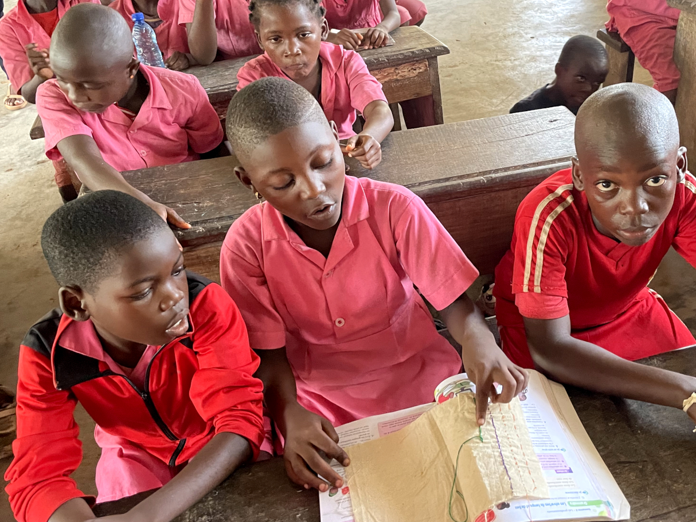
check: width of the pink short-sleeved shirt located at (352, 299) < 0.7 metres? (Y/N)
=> Y
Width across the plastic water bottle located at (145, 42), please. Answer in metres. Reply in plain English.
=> A gripper closing on the plastic water bottle located at (145, 42) needs an opening of about 0.07 metres.
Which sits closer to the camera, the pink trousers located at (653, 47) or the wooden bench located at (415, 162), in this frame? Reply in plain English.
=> Looking at the pink trousers located at (653, 47) and the wooden bench located at (415, 162), what sits nearer the lens is the wooden bench.
